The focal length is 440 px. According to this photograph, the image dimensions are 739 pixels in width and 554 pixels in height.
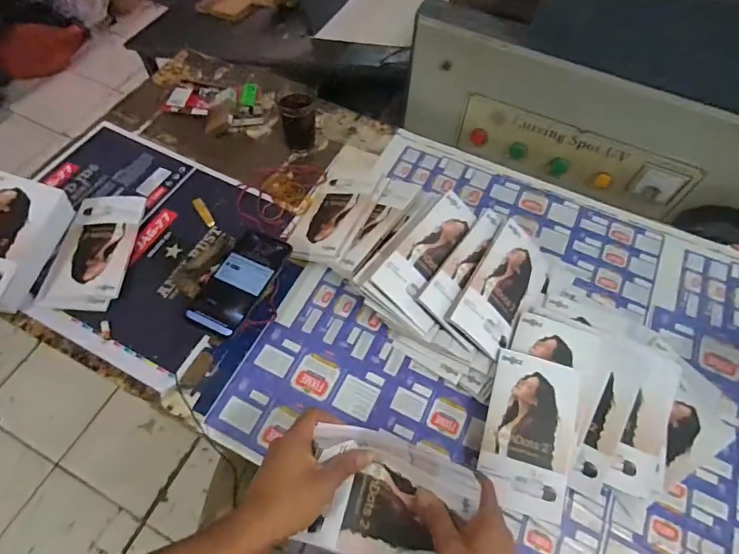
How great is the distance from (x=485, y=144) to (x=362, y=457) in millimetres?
612

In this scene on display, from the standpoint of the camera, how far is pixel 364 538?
0.419 m

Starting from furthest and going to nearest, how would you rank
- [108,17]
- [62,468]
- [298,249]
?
[108,17], [62,468], [298,249]

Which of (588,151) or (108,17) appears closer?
(588,151)

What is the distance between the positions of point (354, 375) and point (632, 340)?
371mm

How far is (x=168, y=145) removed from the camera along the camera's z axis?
779mm

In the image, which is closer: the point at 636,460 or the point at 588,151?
the point at 636,460

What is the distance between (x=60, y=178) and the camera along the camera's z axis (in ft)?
2.407

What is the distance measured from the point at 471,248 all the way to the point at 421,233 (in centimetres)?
7.1

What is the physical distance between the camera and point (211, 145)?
30.56 inches

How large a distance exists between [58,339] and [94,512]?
813mm

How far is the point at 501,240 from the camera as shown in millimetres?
596

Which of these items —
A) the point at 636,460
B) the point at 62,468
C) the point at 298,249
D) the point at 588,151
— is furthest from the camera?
the point at 62,468

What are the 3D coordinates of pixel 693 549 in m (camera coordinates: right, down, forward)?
(0.369, 0.310, 0.506)

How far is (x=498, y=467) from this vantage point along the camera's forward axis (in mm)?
511

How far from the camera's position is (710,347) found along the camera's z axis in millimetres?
627

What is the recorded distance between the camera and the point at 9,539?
3.663 ft

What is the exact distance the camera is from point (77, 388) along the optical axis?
51.04 inches

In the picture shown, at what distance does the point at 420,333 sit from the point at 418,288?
57 millimetres

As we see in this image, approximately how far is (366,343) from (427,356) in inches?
3.40

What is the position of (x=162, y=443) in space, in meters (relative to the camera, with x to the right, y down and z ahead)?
(-0.570, 0.458, 1.218)

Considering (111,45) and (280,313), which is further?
(111,45)

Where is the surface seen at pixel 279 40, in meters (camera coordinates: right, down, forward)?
(-0.233, -0.613, 1.149)
